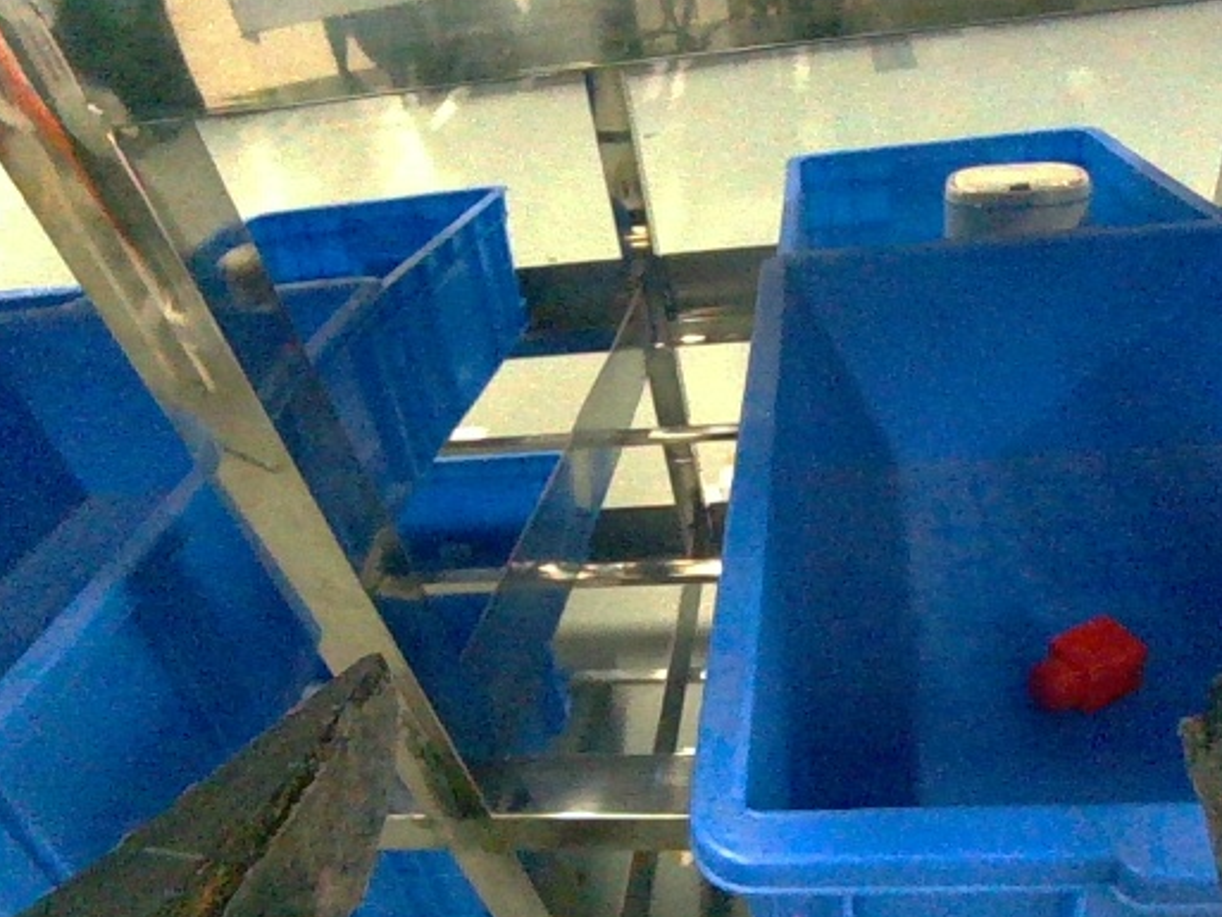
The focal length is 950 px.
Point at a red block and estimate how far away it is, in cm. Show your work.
Position in the image: (1096, 665)
Endpoints: (1032, 696), (1143, 640)
Span in the image = sqrt((1143 - 1032)**2 + (696 - 640)**2) = 124 px
Physical span ~ 6.4 cm
Distance from the camera = focal length * physical span / span in the image = 950 * 6.4 / 124 = 49.0 cm
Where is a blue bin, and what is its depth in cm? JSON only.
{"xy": [873, 196], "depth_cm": 103.5}
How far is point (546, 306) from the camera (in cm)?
114.4
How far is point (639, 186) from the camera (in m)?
1.024
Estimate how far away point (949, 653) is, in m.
0.562
